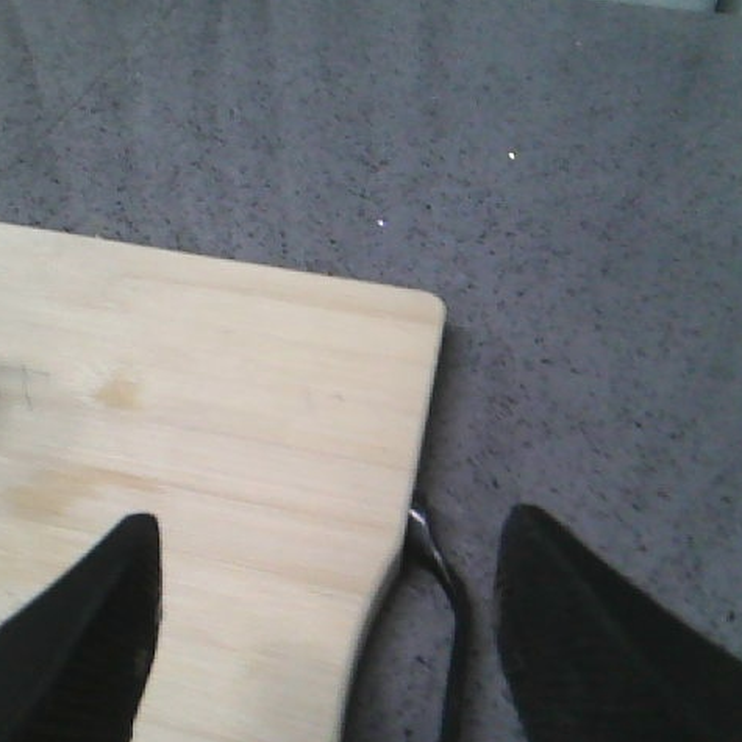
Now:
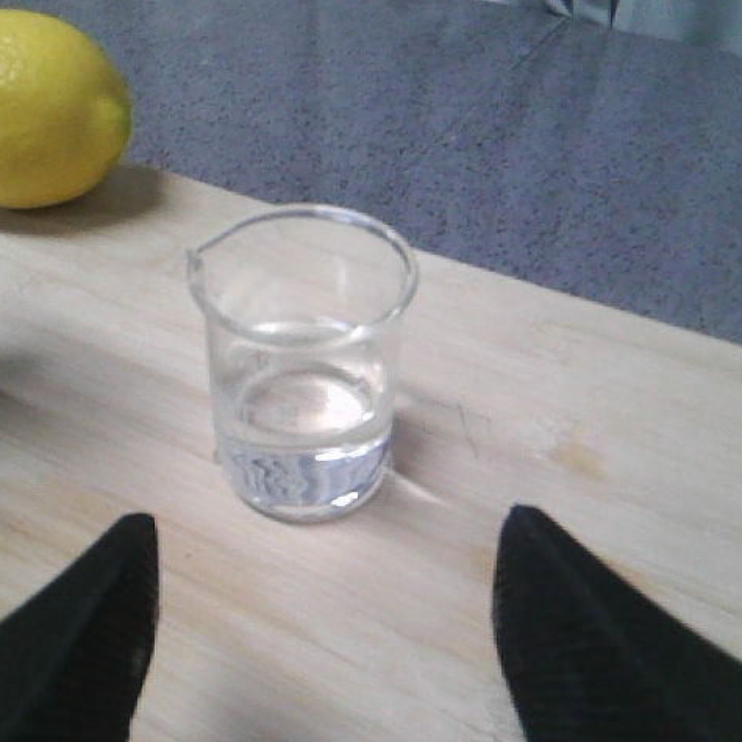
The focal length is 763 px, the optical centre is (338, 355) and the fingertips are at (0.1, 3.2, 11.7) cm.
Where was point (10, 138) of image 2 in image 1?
out of view
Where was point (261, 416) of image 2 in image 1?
out of view
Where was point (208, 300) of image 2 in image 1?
out of view
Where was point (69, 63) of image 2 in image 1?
out of view
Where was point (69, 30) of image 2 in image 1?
out of view
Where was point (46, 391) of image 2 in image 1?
out of view
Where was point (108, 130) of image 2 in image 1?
out of view
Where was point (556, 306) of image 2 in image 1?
[130, 259]
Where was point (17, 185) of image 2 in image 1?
out of view
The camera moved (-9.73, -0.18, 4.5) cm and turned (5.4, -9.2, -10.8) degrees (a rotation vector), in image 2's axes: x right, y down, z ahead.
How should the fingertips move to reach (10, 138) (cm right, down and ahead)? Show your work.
Match in image 1: out of view, so can't triangulate
Depth by eye ≈ 24.8 cm
Right of the camera = (x - centre x) * depth / focal length = (10 - 338) * 24.8 / 763 = -10.7 cm
Down from the camera = (y - centre y) * depth / focal length = (138 - 355) * 24.8 / 763 = -7.1 cm
Offset = (right, down, depth) - fingertips = (-10.7, -7.1, 24.8) - (0.1, 3.2, 11.7) = (-10.8, -10.3, 13.1) cm
Between the fingers? no
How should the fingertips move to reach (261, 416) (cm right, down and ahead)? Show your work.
Match in image 1: out of view, so can't triangulate
Depth by eye ≈ 17.0 cm
Right of the camera = (x - centre x) * depth / focal length = (261 - 338) * 17.0 / 763 = -1.7 cm
Down from the camera = (y - centre y) * depth / focal length = (416 - 355) * 17.0 / 763 = 1.4 cm
Offset = (right, down, depth) - fingertips = (-1.7, 1.4, 17.0) - (0.1, 3.2, 11.7) = (-1.8, -1.8, 5.3) cm
Between the fingers? no
